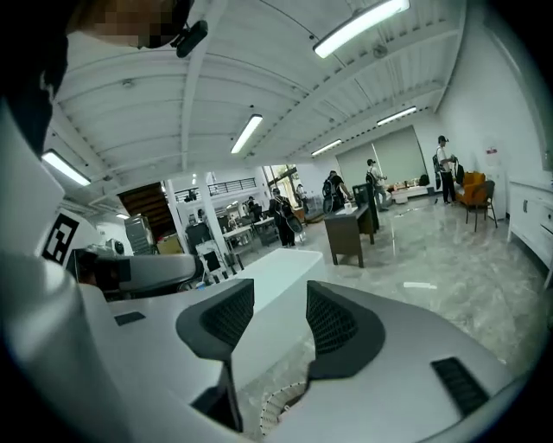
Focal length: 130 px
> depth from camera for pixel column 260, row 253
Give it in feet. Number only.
11.5
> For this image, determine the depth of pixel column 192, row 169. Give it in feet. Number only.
10.2
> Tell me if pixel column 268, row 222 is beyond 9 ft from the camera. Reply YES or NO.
YES.
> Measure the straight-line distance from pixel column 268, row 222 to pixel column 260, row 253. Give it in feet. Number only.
3.6
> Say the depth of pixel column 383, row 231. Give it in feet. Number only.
7.6
